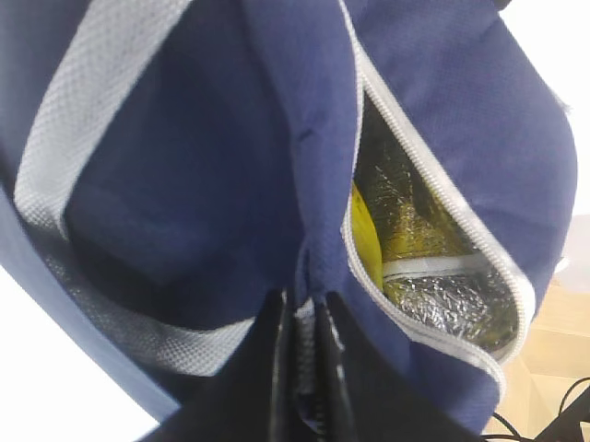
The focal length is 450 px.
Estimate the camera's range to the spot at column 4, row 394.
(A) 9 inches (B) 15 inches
A
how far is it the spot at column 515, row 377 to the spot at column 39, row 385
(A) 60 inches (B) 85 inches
A
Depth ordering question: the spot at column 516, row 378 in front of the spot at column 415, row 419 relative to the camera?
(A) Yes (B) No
B
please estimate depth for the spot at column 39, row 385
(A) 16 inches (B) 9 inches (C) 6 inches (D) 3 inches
B
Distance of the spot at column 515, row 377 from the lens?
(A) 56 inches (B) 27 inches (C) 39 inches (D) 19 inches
A
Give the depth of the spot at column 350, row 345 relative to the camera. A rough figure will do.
3 inches
